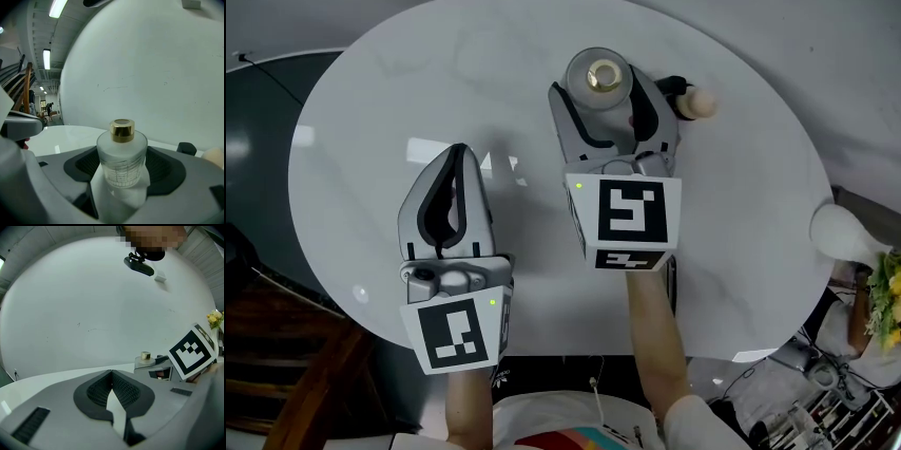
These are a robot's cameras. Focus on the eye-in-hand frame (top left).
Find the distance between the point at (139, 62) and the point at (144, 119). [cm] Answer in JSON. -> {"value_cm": 19.7}
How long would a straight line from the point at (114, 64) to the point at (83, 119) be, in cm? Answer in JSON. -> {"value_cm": 50.0}
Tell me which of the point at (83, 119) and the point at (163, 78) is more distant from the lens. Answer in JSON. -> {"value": "point at (83, 119)"}
